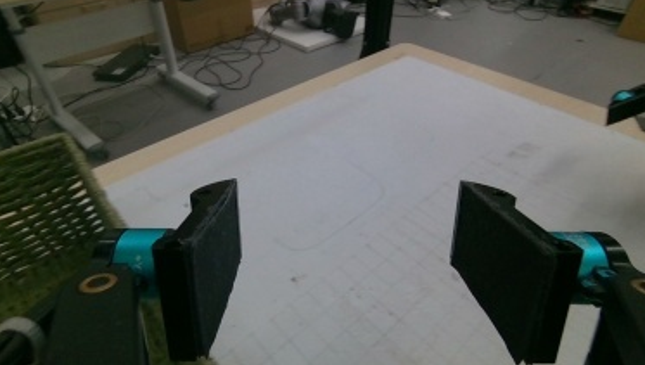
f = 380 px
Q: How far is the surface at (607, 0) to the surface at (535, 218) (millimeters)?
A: 3333 millimeters
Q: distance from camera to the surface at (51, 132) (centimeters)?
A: 157.8 centimeters
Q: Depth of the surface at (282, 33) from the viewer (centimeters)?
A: 247.8 centimeters
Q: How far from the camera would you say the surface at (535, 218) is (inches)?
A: 15.9 inches
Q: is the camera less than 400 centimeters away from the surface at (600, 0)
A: Yes
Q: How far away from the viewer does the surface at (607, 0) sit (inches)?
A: 110.6 inches
